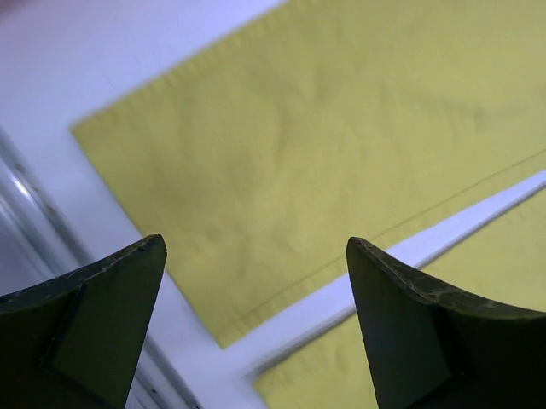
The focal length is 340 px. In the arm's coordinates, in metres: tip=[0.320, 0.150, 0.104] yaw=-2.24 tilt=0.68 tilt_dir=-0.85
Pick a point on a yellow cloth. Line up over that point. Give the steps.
Yellow cloth: at (339, 118)
Where the gripper would land: (241, 204)
Gap right in the picture ≈ 0.068 m
Gap up in the picture ≈ 0.059 m
Picture right, in the arm's axes = (cos(yaw), sin(yaw)) = (cos(-2.24), sin(-2.24)) = (-0.620, -0.784)
Picture up, in the arm's axes = (-sin(yaw), cos(yaw)) = (0.784, -0.620)
Move = gap right · picture right + gap up · picture up = 0.068 · (-0.620, -0.784) + 0.059 · (0.784, -0.620) = (0.004, -0.090) m
New position = tip + move = (0.320, 0.150) + (0.004, -0.090) = (0.324, 0.060) m
Length of the move = √(0.004² + (-0.090)²) = 0.090 m
Lined up already (within 0.02 m)? 0.090 ≥ 0.02, so no
